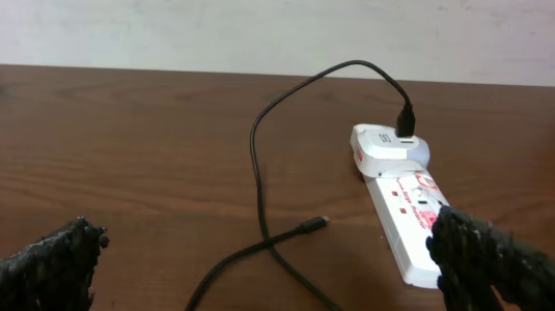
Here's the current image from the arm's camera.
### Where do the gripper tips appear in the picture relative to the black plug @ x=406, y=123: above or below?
below

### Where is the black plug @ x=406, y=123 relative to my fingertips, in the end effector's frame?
right 15.1 cm; down 7.0 cm; forward 23.5 cm

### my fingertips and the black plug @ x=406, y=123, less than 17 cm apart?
no

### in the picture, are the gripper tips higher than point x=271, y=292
yes

